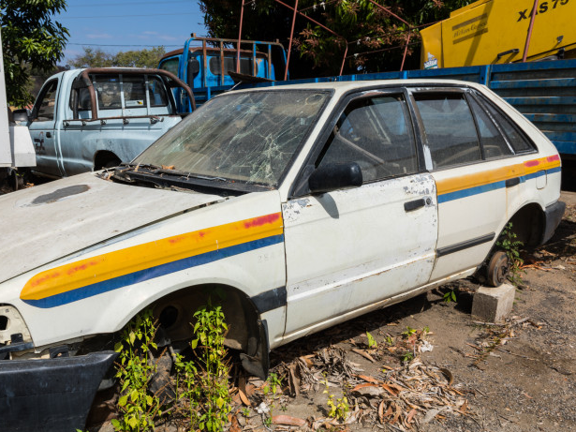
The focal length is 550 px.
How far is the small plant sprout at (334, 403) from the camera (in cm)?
304.7
